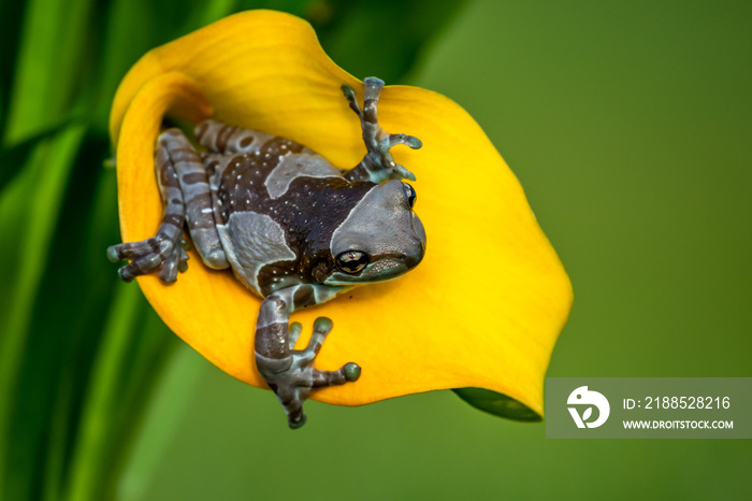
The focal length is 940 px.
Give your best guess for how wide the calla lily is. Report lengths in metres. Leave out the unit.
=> 0.061
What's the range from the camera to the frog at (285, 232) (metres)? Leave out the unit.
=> 0.183
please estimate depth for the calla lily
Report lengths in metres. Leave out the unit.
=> 0.167
